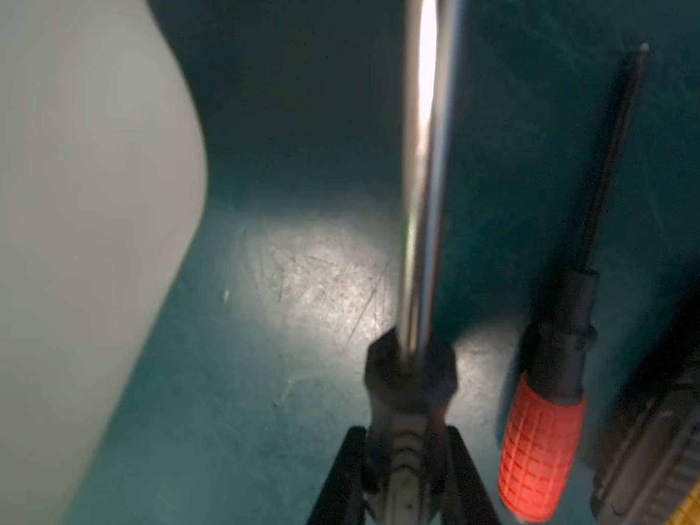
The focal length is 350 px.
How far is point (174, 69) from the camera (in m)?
0.099
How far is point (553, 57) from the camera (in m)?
0.082
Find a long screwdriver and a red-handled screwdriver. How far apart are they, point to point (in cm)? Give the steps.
Long screwdriver: pixel (662, 435), depth ≈ 9.2 cm
Red-handled screwdriver: pixel (542, 435), depth ≈ 9.7 cm
Offset in the image plane ≈ 3.0 cm
Depth offset = 9.7 − 9.2 = 0.5 cm
Straight-line distance = √(offset in the image plane² + depth offset²) = √(3.0² + 0.5²) = 3.0 cm
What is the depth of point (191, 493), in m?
0.159
